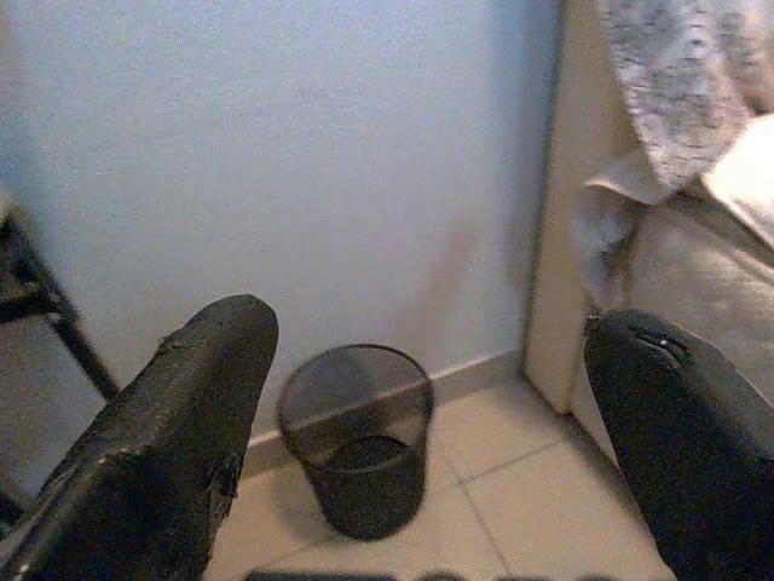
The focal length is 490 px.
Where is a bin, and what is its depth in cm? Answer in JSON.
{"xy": [356, 436], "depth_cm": 95.2}
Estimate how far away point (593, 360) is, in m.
0.10
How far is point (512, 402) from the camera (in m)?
0.96
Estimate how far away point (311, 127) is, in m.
0.65
